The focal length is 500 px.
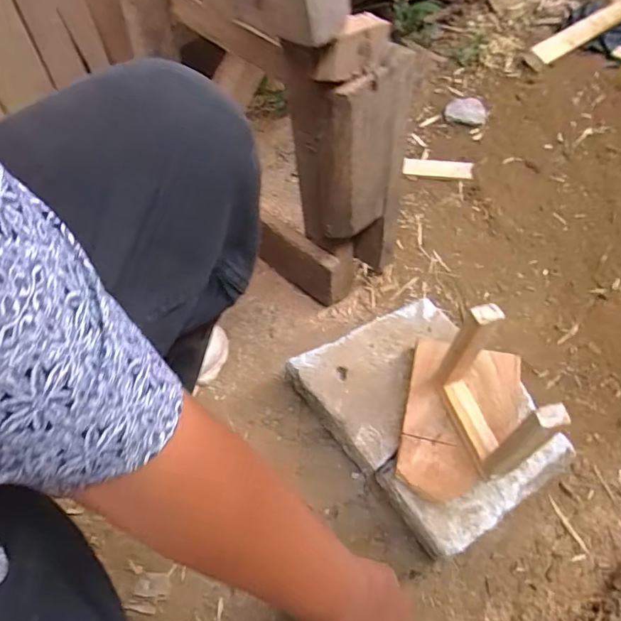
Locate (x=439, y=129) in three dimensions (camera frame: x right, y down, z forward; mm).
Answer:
(260, -366, 1002)

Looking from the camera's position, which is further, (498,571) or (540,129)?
(540,129)

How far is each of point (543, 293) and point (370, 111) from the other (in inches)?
17.66

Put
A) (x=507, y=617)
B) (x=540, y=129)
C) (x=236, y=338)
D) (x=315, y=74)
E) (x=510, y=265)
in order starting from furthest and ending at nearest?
(x=540, y=129), (x=510, y=265), (x=236, y=338), (x=507, y=617), (x=315, y=74)

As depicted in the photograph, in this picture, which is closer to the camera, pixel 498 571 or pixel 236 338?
pixel 498 571

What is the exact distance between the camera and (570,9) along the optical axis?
126.9cm

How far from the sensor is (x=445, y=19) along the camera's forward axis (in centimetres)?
122.6

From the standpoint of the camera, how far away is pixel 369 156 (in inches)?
21.33

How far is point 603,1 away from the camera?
1.224m

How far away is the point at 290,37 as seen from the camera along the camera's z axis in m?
0.404

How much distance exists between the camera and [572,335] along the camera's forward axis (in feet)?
2.429

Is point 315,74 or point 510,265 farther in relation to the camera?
point 510,265

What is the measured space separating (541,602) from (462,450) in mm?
196

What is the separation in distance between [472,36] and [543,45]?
180 mm

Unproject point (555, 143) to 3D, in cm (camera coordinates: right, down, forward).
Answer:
(47.2, -32.2, 95.8)

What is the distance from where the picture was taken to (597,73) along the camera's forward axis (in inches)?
40.71

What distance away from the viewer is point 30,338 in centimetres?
18.5

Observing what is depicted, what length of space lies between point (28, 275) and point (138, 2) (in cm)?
56.7

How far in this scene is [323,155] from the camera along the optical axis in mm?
542

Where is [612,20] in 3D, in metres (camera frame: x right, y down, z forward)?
(0.707, -0.679, 1.168)

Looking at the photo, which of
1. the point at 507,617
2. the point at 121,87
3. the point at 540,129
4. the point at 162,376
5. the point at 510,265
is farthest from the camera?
the point at 540,129

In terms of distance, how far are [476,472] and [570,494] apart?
7.11 inches

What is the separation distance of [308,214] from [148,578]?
0.474 metres
